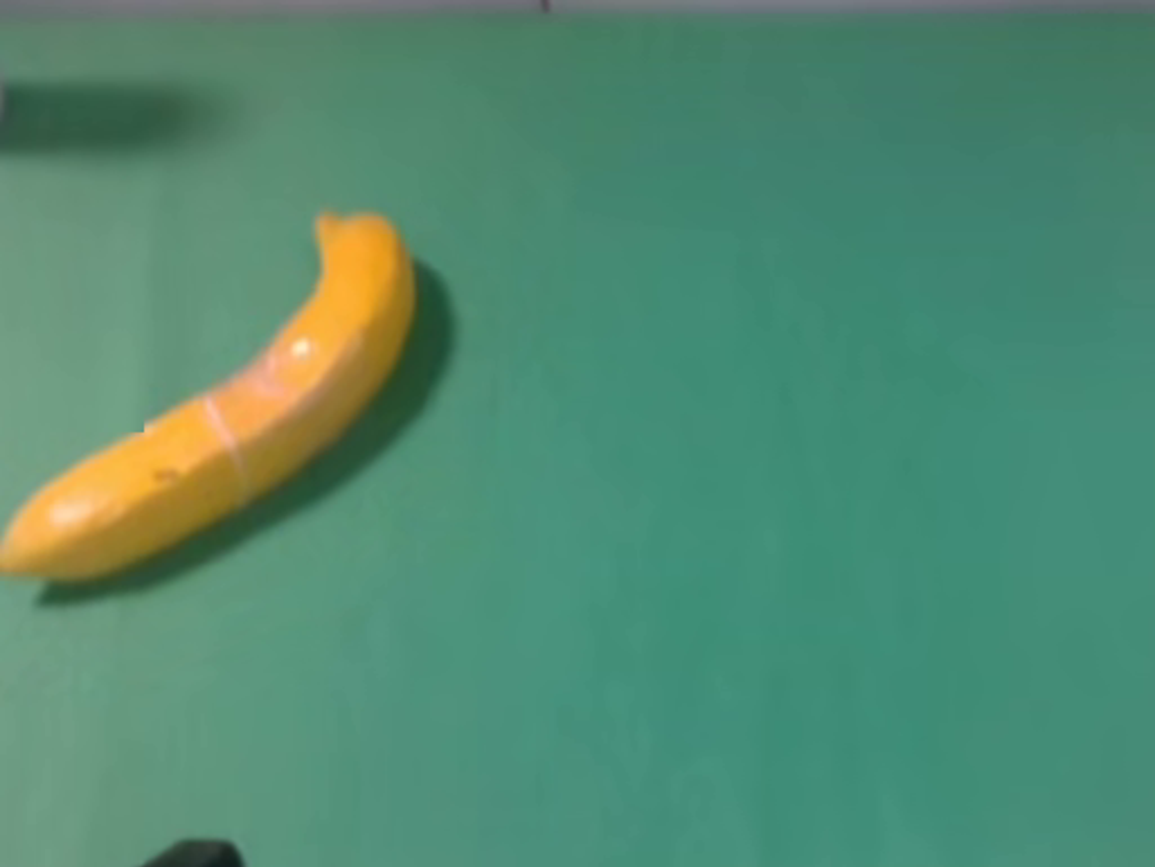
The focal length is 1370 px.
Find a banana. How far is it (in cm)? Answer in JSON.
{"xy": [221, 449], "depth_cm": 46.0}
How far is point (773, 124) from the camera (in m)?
0.64
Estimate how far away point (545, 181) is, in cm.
60.5
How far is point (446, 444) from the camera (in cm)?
50.3
